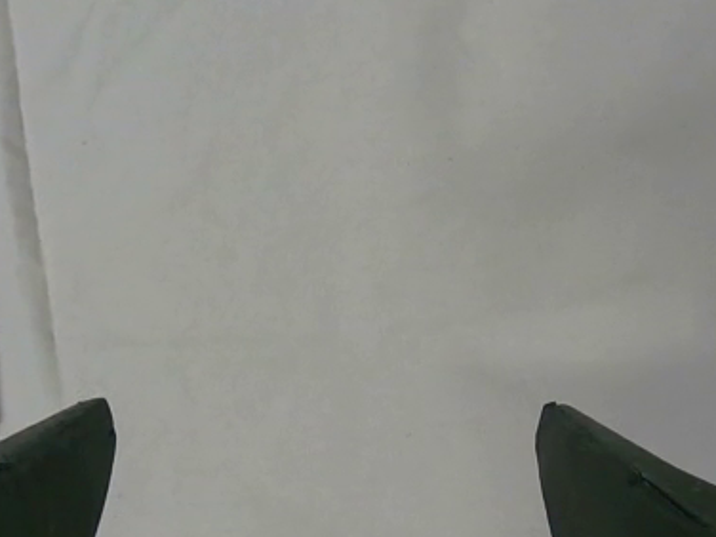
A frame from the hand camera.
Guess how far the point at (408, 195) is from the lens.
270 millimetres
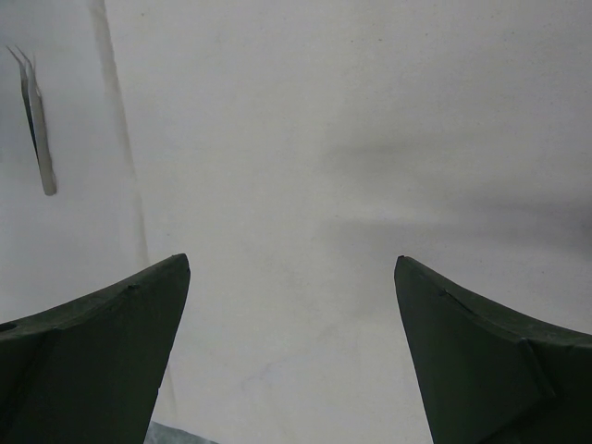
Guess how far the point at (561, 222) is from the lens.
177 millimetres
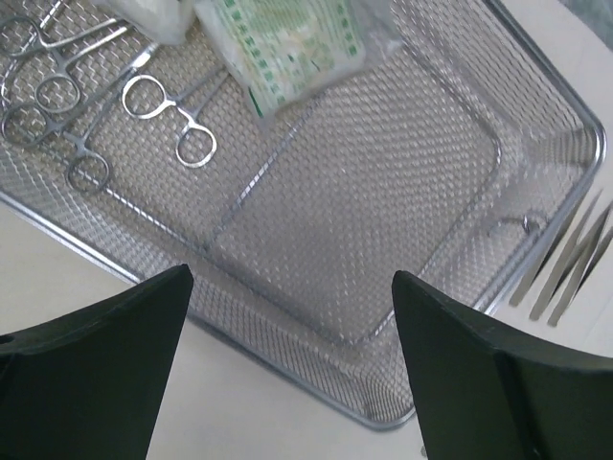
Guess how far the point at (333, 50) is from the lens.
260 millimetres
